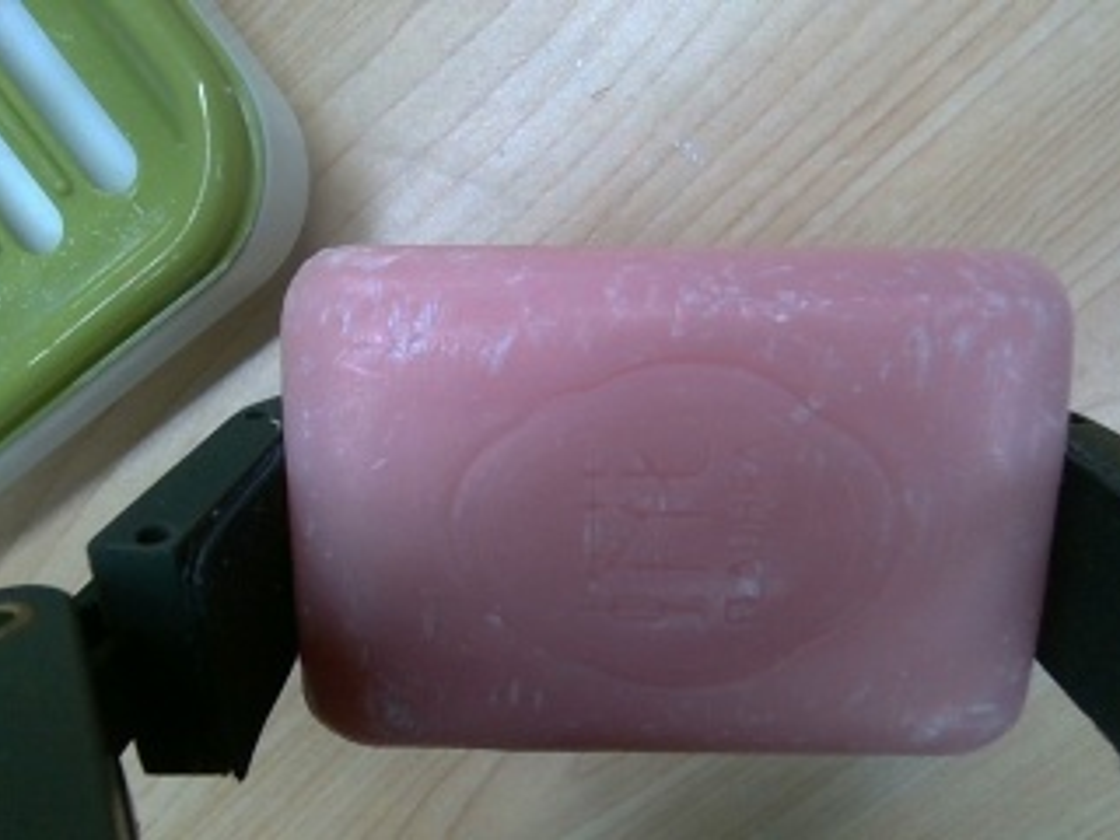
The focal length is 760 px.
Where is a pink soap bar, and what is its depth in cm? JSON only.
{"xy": [677, 467], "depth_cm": 6.8}
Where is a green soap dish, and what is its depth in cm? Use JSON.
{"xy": [68, 166], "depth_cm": 12.8}
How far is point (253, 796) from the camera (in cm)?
15.7
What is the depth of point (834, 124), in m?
0.134
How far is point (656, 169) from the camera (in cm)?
13.6
